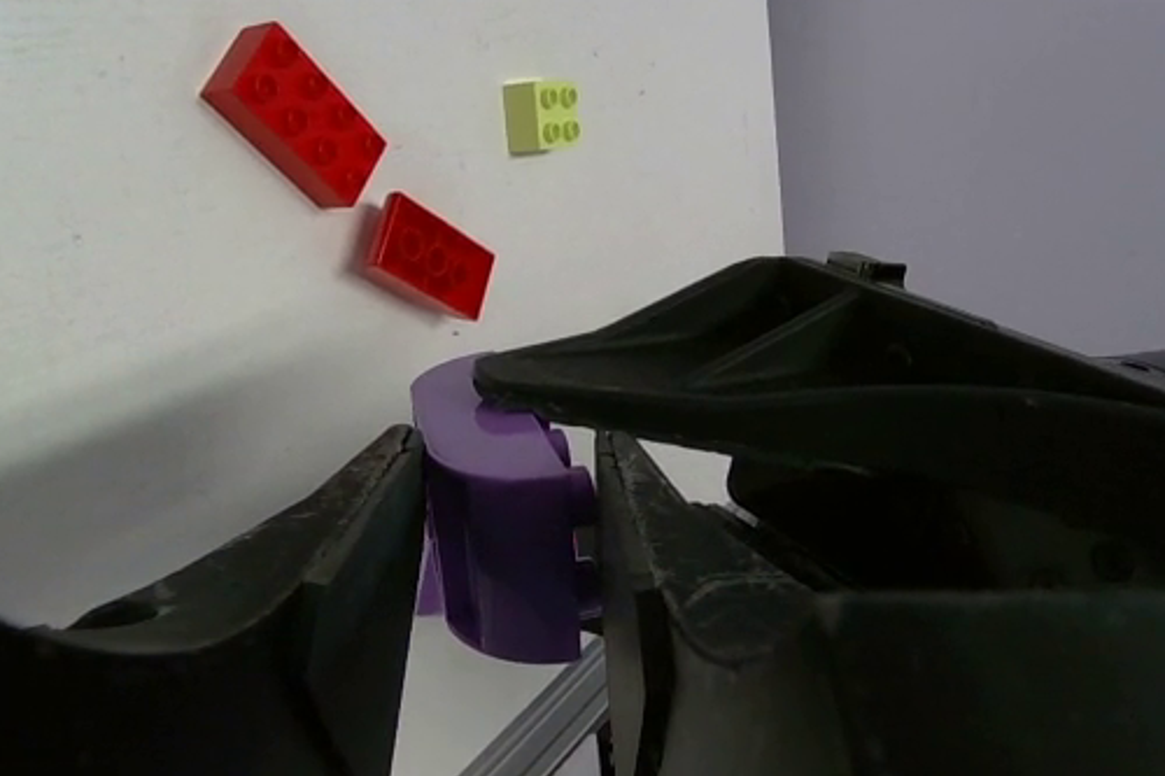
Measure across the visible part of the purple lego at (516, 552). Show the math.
Physical span ≈ 3.9 cm
Endpoints: (499, 412), (529, 659)
Span in the image = √((529 − 499)² + (659 − 412)²) = 249 px
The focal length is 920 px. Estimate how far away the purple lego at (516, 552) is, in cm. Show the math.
Depth = focal length × physical span ÷ span in the image = 920 × 3.9 ÷ 249 = 14.4 cm
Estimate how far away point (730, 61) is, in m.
0.625
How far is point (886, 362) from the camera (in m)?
0.175
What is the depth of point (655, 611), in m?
0.079
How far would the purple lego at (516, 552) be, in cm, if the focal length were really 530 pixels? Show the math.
Depth = focal length × physical span ÷ span in the image = 530 × 3.9 ÷ 249 = 8.3 cm
